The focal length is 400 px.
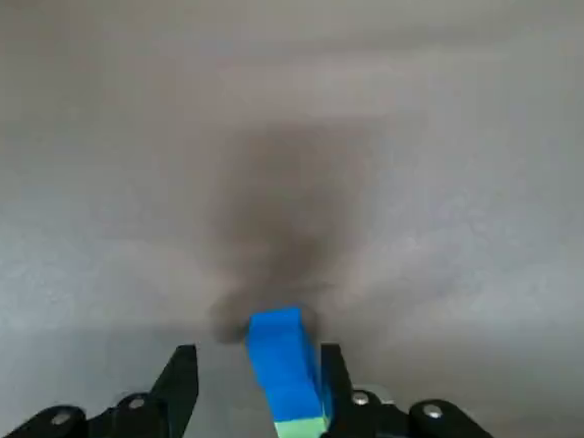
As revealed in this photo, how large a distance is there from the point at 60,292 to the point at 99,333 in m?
0.02

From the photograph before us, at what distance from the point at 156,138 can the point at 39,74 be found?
0.04 m

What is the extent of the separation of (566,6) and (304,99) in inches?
3.21

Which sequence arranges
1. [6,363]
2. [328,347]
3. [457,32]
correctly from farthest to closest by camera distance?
[6,363]
[328,347]
[457,32]

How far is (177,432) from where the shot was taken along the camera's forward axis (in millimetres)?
120

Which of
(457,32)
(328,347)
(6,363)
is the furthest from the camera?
(6,363)

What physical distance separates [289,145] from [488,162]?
68 millimetres

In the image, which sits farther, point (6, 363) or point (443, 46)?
point (6, 363)

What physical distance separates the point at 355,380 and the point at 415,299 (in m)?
0.04

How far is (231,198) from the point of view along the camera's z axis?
139mm

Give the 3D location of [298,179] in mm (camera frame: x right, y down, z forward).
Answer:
(2, -14, 137)

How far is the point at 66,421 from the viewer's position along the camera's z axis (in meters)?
0.10

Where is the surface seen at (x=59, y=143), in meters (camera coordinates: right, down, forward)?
(-0.079, -0.026, 0.132)

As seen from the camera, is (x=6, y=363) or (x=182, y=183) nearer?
(x=182, y=183)

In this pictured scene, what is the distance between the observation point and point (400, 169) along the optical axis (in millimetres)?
136

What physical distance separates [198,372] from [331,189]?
0.10 metres

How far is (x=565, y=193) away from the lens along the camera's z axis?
138mm

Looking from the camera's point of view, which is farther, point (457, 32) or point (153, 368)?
point (153, 368)

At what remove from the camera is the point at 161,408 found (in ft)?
0.36

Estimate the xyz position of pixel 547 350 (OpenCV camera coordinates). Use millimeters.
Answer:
(103, 53, 160)

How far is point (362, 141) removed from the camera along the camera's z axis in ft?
0.43

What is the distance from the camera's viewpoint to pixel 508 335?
0.16m

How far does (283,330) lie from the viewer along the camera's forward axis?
0.456 ft
